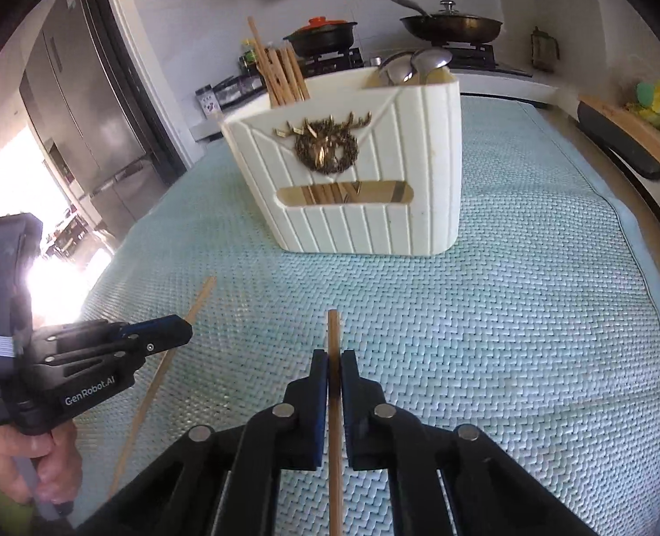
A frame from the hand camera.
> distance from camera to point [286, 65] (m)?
0.215 m
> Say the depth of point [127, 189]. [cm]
91.5 cm
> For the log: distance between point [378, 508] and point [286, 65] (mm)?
353 mm
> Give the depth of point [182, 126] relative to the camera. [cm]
67.8 cm
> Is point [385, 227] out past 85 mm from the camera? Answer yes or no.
Yes
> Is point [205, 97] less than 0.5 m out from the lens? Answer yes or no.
No
